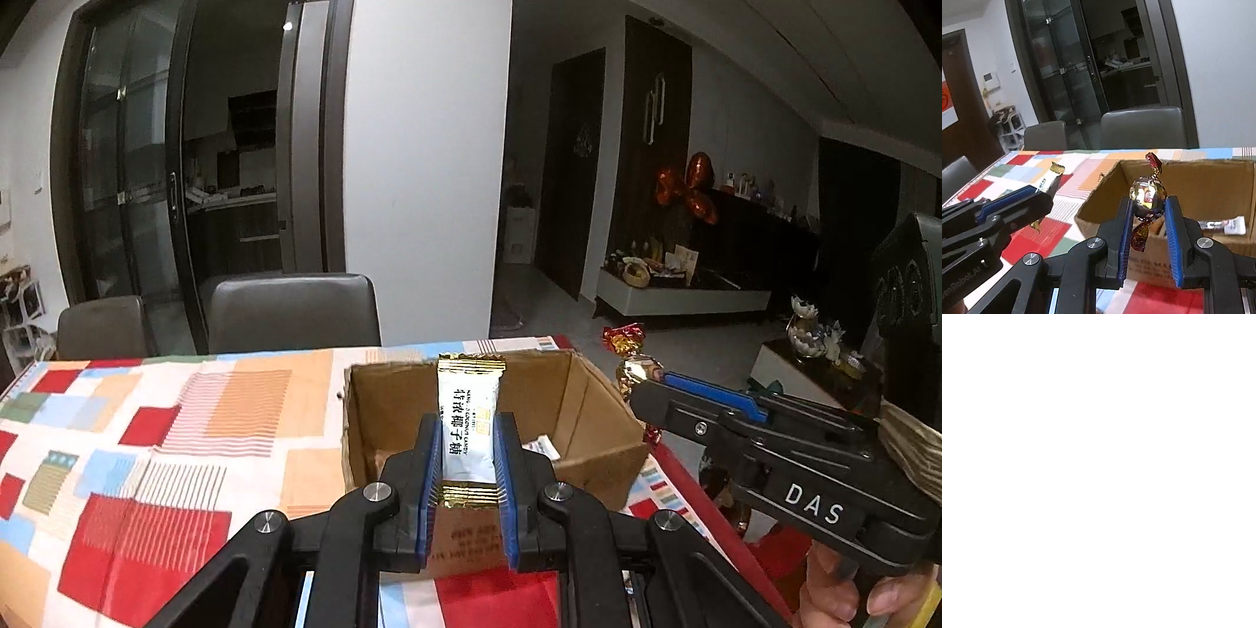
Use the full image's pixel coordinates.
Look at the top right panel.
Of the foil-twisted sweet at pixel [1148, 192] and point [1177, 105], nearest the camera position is the foil-twisted sweet at pixel [1148, 192].
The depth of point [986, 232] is four inches.
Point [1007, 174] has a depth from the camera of thirty-eight inches.
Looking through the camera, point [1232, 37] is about thirty-five inches away.
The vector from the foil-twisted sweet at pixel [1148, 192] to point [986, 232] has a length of four inches.
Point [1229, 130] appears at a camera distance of forty-eight inches.
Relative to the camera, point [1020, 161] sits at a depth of forty-two inches.
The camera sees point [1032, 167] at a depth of thirty-six inches.
